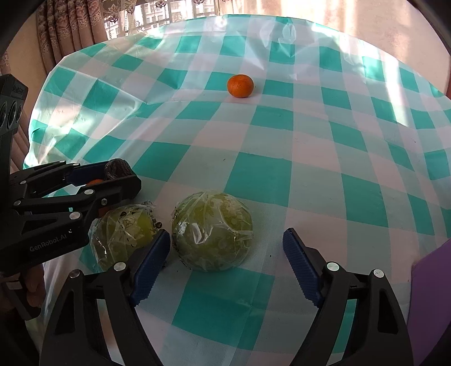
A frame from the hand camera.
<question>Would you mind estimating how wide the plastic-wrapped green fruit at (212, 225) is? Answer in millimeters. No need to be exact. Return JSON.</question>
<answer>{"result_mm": 50}</answer>
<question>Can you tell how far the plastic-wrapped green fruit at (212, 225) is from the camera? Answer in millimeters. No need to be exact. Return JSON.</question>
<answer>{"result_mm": 96}</answer>
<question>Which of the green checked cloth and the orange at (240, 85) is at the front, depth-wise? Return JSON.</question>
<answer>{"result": "green checked cloth"}</answer>
